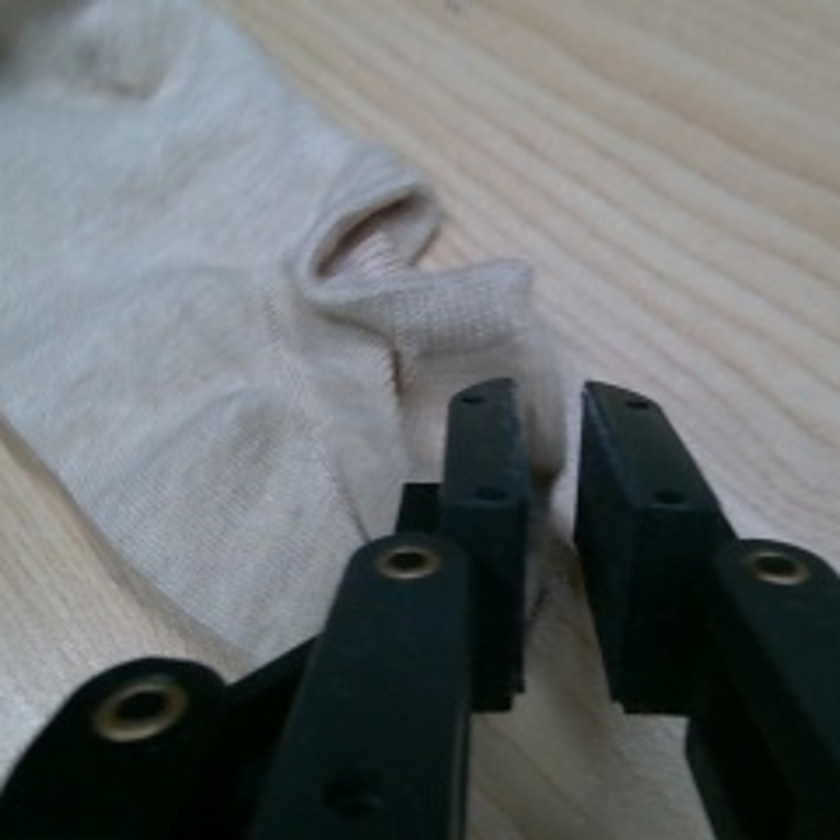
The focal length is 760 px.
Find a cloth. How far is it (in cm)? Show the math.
Position in the image: (169, 236)
Opposite edges: (38, 457), (373, 144)
Apparent size = √((373 - 38)² + (457 - 144)²) = 458 px
Physical size ≈ 8.4 cm
Depth = focal length × physical size / apparent size = 760 × 8.4 / 458 = 13.9 cm
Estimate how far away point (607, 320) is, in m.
0.134
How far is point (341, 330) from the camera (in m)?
0.114
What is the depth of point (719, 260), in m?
0.140
